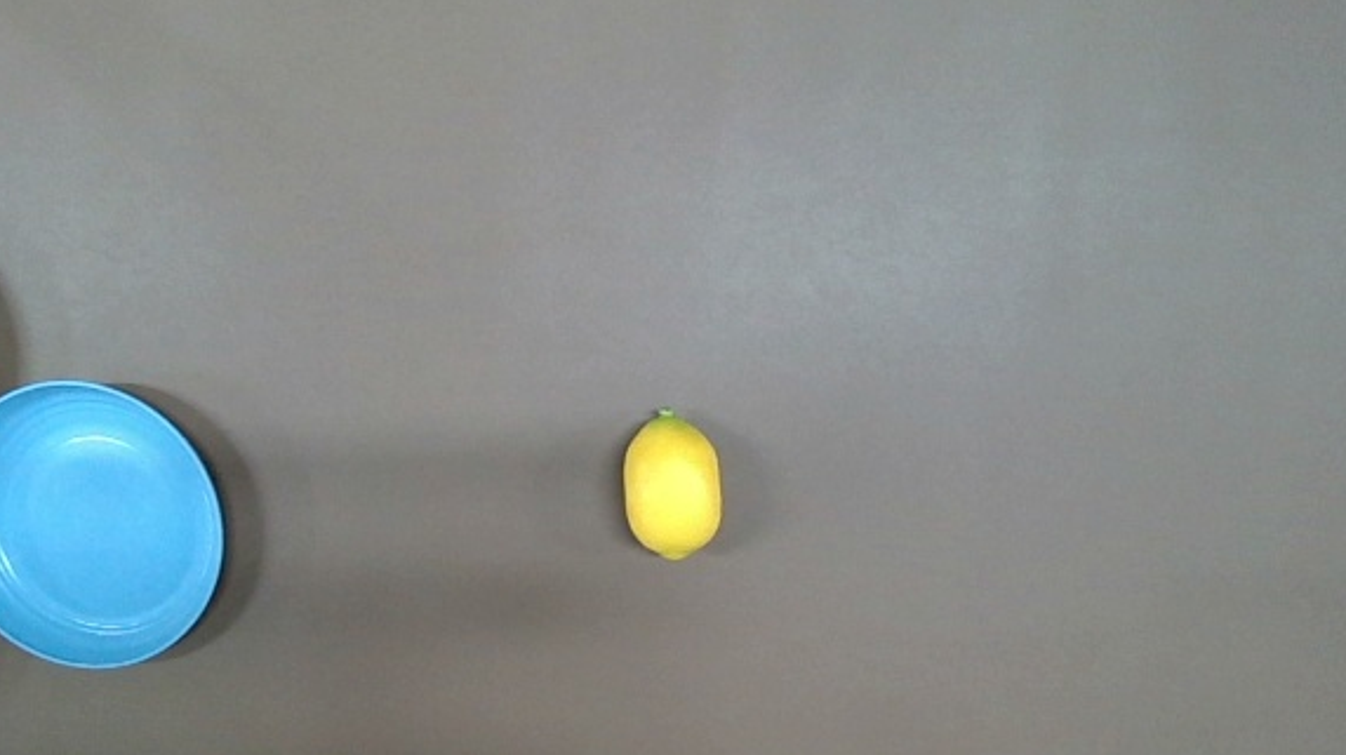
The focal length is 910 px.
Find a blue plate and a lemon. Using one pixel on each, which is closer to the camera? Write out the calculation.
Blue plate: pixel (81, 504), depth ≈ 62.1 cm
Lemon: pixel (671, 476), depth ≈ 54.2 cm
Comparison: 54.2 < 62.1
Answer: lemon
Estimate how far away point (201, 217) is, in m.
0.592
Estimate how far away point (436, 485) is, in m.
0.609
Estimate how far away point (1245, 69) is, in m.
0.533
